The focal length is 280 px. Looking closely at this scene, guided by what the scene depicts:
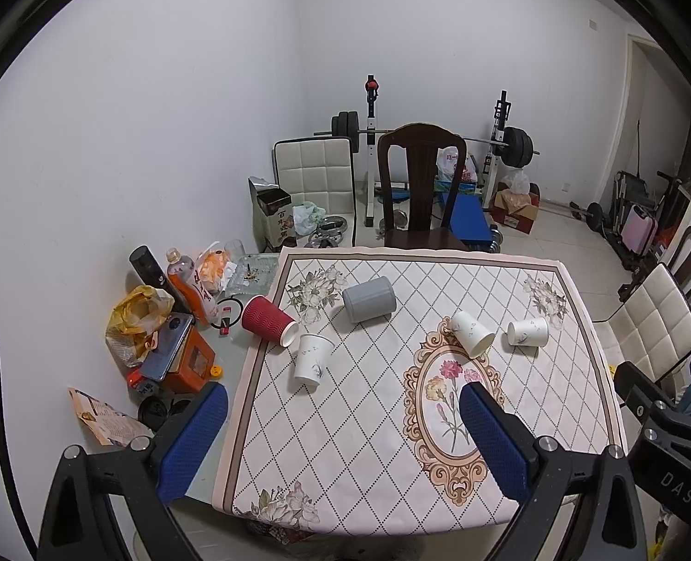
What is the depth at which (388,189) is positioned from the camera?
1291 mm

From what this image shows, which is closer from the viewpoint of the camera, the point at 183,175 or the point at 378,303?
the point at 378,303

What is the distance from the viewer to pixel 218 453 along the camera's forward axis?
445 mm

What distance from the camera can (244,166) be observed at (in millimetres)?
1073

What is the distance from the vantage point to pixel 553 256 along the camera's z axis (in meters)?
1.84

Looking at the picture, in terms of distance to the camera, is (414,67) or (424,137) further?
(414,67)

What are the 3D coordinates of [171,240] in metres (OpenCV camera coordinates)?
(-0.478, -0.118, 0.669)

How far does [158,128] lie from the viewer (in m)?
0.54

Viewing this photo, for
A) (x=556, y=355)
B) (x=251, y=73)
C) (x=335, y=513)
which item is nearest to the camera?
(x=335, y=513)

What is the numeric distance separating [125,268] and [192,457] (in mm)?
624

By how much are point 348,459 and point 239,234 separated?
0.94 meters

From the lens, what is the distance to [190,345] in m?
0.51

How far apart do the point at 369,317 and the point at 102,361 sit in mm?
607

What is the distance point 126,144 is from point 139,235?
0.754 ft

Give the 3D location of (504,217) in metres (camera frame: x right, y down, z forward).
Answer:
(1.331, -0.547, 2.079)

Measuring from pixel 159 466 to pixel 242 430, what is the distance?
506 mm

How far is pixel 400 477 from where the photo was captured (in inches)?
15.96

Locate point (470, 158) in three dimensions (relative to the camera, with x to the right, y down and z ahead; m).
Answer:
(1.036, -1.039, 2.050)

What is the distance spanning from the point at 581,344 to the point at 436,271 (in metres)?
0.47

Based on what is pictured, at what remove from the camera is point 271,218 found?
3.839 feet

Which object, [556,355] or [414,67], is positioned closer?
[556,355]

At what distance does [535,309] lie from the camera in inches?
25.04

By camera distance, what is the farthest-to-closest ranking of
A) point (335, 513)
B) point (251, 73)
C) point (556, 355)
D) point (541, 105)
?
1. point (541, 105)
2. point (251, 73)
3. point (556, 355)
4. point (335, 513)
